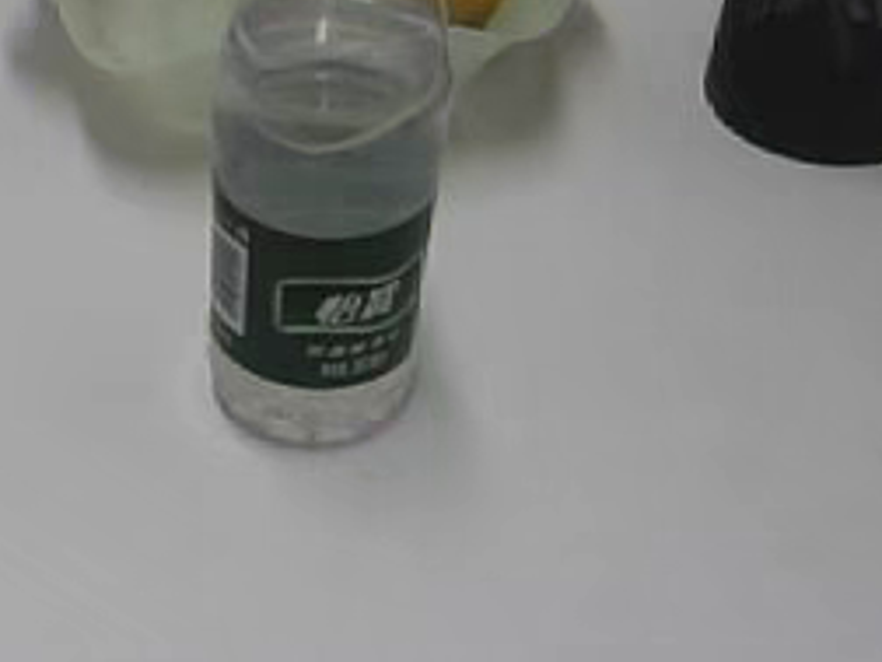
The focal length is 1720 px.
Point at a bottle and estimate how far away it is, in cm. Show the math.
Pixel: (330, 99)
Edge pixels: (219, 97), (441, 125)
Span in the image = sqrt((441 - 219)^2 + (125 - 97)^2) = 224 px
Physical span: about 5.4 cm
Distance = focal length * physical span / span in the image = 1720 * 5.4 / 224 = 41.5 cm
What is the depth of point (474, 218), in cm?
54.8
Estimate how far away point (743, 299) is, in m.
0.523
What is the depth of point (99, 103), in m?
0.586
